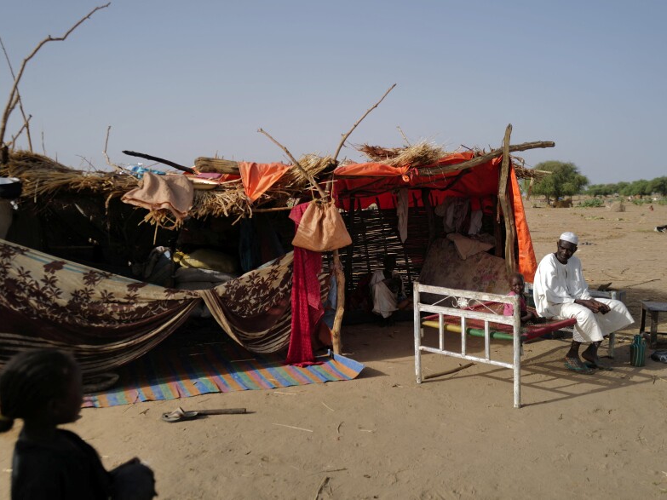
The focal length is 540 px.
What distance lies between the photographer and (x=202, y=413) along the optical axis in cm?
474

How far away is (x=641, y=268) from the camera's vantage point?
41.7 ft

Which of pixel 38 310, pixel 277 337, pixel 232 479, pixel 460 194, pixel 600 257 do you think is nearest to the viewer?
pixel 232 479

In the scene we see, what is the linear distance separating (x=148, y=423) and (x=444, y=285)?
16.8 ft

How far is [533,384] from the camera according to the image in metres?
5.50

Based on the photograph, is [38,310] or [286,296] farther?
[286,296]

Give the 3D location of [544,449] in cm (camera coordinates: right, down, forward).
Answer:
(156, 147, 402)

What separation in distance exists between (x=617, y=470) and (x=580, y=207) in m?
34.6

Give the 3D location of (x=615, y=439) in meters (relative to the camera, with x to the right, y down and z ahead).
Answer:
(2.17, 1.45, 4.19)

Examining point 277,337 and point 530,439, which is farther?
point 277,337

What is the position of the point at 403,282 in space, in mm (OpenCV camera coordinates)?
(1170, 542, 9126)

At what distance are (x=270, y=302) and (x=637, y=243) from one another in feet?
51.5

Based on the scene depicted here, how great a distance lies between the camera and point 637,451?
3.98m

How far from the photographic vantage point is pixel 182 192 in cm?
564

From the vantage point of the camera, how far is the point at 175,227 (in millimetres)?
5714

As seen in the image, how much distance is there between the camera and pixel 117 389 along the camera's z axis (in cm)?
533

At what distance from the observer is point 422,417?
184 inches

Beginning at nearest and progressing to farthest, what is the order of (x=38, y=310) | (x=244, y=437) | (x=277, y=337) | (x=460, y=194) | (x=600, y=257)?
(x=244, y=437)
(x=38, y=310)
(x=277, y=337)
(x=460, y=194)
(x=600, y=257)

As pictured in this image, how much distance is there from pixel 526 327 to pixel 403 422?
1.75 m

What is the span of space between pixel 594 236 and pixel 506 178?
50.2ft

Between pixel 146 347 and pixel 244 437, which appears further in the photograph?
pixel 146 347

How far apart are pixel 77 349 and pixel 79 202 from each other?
180 centimetres

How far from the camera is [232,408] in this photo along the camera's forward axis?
4921 millimetres
